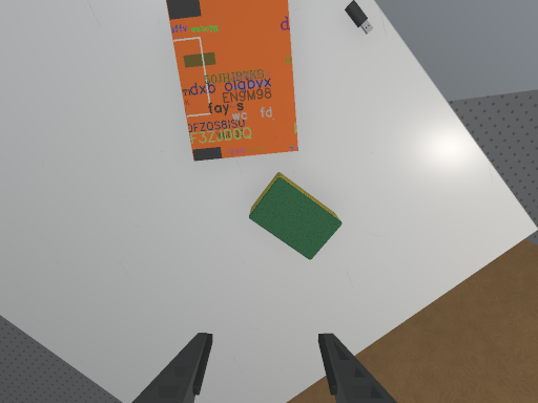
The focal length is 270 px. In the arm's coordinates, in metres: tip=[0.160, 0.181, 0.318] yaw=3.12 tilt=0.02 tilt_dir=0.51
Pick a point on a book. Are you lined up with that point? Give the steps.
Book: pixel (235, 76)
Going straight down, the gripper lands at: (269, 202)
Error right in the image ≈ -0.040 m
Error up in the image ≈ 0.147 m
Image right, in the arm's axes = (cos(yaw), sin(yaw)) = (cos(3.12), sin(3.12)) = (-1.000, 0.022)
Image up, in the arm's axes = (-sin(yaw), cos(yaw)) = (-0.022, -1.000)
Move = error right · image right + error up · image up = -0.040 · (-1.000, 0.022) + 0.147 · (-0.022, -1.000) = (0.037, -0.148) m
New position = tip + move = (0.160, 0.181) + (0.037, -0.148) = (0.197, 0.033) m
Length of the move = √(0.037² + (-0.148)²) = 0.153 m
Lined up (within 0.02 m)? 0.153 ≥ 0.02, so no
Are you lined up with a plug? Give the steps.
Plug: pixel (358, 17)
Going straight down, the gripper lands at: (269, 202)
Error right in the image ≈ 0.099 m
Error up in the image ≈ 0.209 m
Image right, in the arm's axes = (cos(yaw), sin(yaw)) = (cos(3.12), sin(3.12)) = (-1.000, 0.022)
Image up, in the arm's axes = (-sin(yaw), cos(yaw)) = (-0.022, -1.000)
Move = error right · image right + error up · image up = 0.099 · (-1.000, 0.022) + 0.209 · (-0.022, -1.000) = (-0.104, -0.207) m
New position = tip + move = (0.160, 0.181) + (-0.104, -0.207) = (0.056, -0.026) m
Length of the move = √((-0.104)² + (-0.207)²) = 0.232 m
Lined up (within 0.02 m)? 0.232 ≥ 0.02, so no
